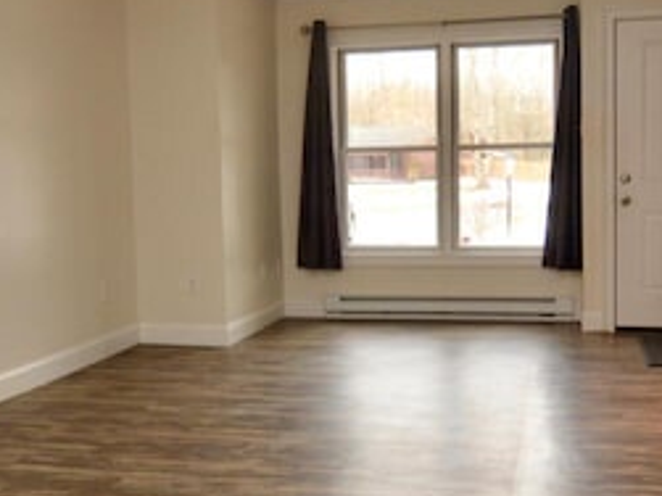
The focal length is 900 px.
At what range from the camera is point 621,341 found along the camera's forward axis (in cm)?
572

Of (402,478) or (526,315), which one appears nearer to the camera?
(402,478)

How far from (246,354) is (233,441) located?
72.1 inches

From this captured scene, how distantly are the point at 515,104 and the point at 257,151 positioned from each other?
1944mm

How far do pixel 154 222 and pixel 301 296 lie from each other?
1564 mm

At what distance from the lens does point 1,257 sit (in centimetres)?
451

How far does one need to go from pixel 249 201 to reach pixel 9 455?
3.04m

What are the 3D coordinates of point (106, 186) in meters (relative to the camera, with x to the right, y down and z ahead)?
(-1.39, -0.39, 5.58)

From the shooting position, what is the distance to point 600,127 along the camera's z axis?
19.9 feet

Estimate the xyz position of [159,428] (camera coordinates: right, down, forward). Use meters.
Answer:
(-0.75, 0.79, 3.96)

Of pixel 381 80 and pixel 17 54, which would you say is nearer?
pixel 17 54

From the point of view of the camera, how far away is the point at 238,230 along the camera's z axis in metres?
6.13

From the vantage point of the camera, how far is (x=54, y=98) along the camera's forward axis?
5.00 m

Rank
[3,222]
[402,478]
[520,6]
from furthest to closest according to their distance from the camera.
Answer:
[520,6] → [3,222] → [402,478]

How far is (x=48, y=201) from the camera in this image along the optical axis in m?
4.94

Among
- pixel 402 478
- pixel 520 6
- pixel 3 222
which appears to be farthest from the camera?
pixel 520 6

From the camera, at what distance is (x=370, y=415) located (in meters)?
4.10

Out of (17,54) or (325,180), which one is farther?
(325,180)

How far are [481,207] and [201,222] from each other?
217 centimetres

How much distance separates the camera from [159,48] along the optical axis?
5.83 m

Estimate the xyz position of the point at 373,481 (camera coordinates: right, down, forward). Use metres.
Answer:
(0.15, 0.83, 3.21)

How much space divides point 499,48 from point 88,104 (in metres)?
3.03

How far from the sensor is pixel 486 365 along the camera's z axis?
5.09 metres
